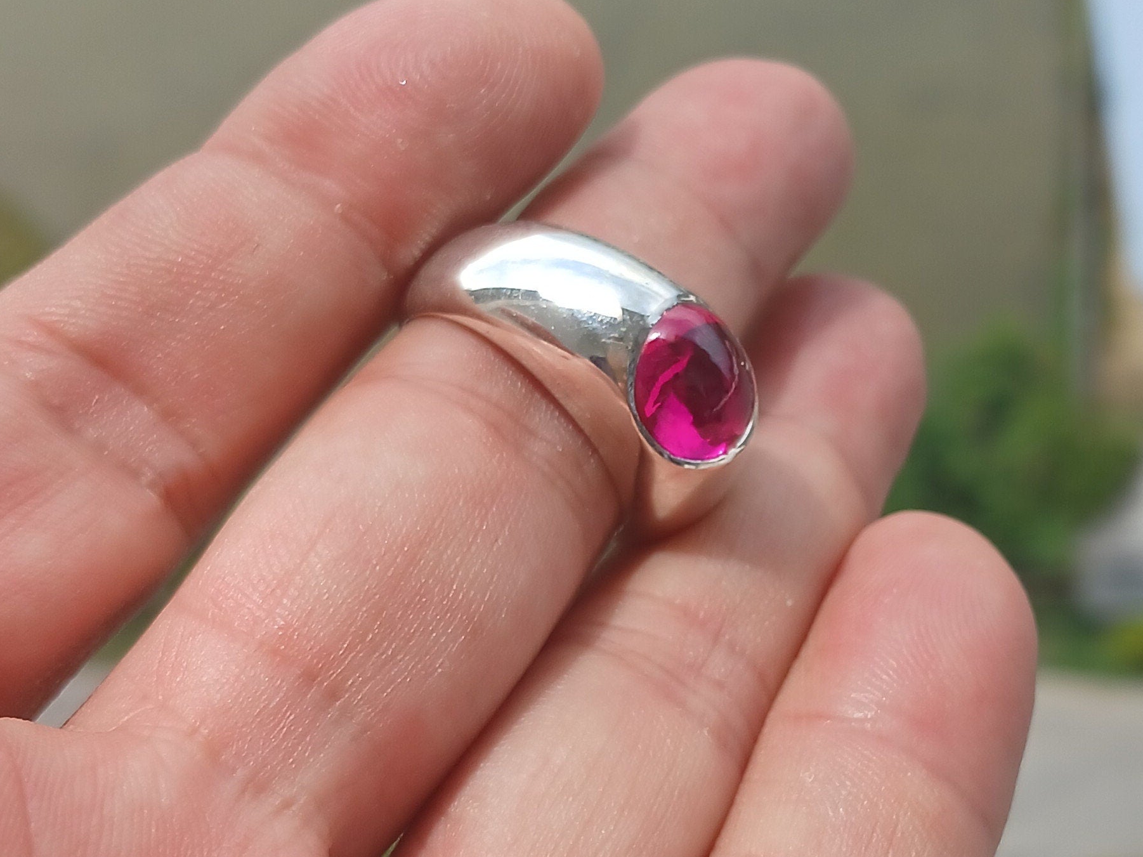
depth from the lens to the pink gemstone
11.7 centimetres.
